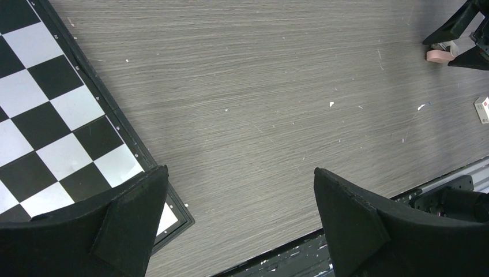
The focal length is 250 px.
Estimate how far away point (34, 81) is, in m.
0.24
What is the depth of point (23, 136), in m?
0.24
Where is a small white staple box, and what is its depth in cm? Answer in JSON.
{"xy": [481, 104], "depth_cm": 56.4}
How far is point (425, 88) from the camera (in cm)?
50.7
